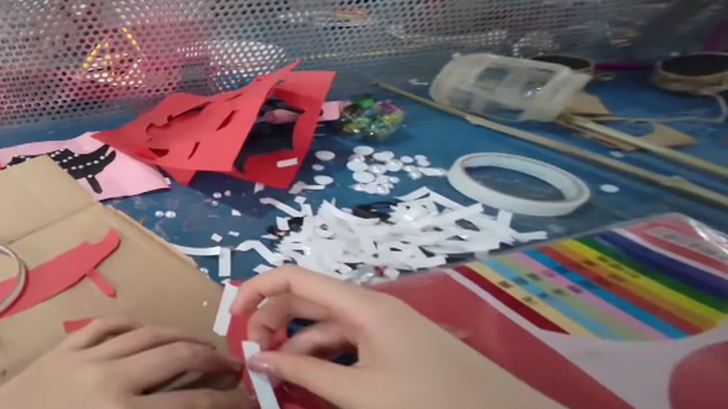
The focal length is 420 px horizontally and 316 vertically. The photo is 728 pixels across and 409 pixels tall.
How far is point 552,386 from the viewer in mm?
308

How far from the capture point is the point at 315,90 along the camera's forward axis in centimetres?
40.4

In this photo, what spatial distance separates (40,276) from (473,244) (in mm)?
316

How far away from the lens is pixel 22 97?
40.1cm

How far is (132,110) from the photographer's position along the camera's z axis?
467mm

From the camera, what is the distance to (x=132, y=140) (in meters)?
0.40

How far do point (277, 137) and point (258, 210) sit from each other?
153mm

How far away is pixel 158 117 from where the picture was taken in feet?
1.46

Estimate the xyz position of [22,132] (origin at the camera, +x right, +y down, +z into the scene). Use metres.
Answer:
(-0.357, -0.103, 0.376)

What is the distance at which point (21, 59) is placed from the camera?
0.40 meters

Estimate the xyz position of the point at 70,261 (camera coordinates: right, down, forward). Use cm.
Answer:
(-18.5, 6.2, 25.4)

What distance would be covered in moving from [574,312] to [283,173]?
0.21m

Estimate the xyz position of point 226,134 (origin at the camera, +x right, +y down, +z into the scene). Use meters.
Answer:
(-0.099, -0.076, 0.355)

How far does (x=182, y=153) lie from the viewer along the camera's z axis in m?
0.37

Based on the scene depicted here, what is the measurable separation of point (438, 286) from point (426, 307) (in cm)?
2.8

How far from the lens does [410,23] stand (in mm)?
766
